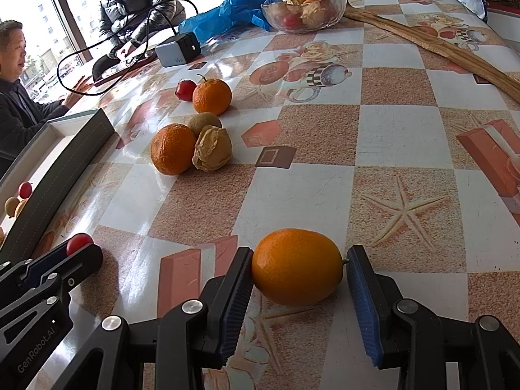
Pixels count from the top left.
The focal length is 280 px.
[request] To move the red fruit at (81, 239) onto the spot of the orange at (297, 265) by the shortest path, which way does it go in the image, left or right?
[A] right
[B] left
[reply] A
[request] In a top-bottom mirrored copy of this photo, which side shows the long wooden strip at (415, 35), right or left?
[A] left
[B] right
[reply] B
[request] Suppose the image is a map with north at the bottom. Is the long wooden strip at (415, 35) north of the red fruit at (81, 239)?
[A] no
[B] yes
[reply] A
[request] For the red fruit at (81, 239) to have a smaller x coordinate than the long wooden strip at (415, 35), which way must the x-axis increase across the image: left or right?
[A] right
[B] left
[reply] A
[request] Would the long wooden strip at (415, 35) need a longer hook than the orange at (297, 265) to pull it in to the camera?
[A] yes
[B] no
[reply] A
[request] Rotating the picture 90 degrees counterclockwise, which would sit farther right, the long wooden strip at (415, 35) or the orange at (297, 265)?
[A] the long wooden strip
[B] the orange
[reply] B
